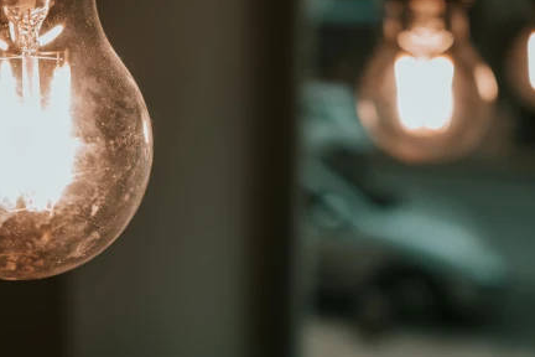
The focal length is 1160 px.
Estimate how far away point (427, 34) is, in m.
0.484
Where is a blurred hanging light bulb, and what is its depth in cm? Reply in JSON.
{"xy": [427, 46], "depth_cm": 48.2}
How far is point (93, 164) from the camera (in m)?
0.290
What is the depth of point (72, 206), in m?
0.290
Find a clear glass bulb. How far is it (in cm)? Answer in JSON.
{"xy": [21, 122], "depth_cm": 29.1}
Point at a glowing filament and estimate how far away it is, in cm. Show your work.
Position in the image: (25, 138)
Edges: (24, 57), (26, 210)
Apparent size = sqrt((26 - 24)^2 + (210 - 57)^2) = 153 px
Physical size: about 3.8 cm
Depth = focal length * physical size / apparent size = 1160 * 3.8 / 153 = 28.8 cm
